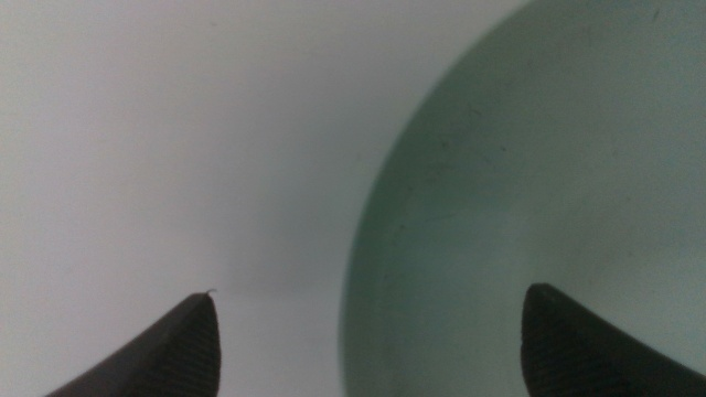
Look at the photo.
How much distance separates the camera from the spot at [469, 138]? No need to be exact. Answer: Roughly 0.14 m from the viewpoint.
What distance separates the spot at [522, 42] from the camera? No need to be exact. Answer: It's about 0.14 m away.
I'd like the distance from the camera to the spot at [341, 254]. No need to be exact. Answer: Maybe 0.14 m.
